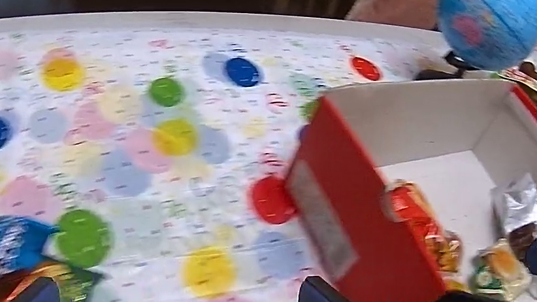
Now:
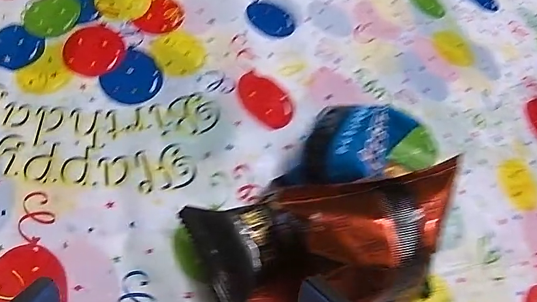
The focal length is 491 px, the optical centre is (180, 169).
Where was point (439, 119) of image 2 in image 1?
[126, 214]
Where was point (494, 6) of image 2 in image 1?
[256, 79]
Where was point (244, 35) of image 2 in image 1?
out of view
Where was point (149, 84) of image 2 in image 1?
out of view
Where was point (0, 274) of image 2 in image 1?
out of view
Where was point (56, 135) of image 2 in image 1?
out of view
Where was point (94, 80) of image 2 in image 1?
out of view
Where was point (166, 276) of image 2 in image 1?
out of view
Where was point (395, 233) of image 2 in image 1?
out of view
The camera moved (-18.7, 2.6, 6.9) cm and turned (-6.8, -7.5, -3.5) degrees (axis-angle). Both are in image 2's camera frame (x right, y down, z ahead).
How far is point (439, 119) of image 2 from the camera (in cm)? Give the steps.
Match in image 1: (126, 214)
Lens distortion: too large to triangulate
Estimated depth ≈ 33.1 cm
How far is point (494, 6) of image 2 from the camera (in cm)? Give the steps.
Match in image 1: (256, 79)
Lens distortion: too large to triangulate
Estimated depth ≈ 44.1 cm
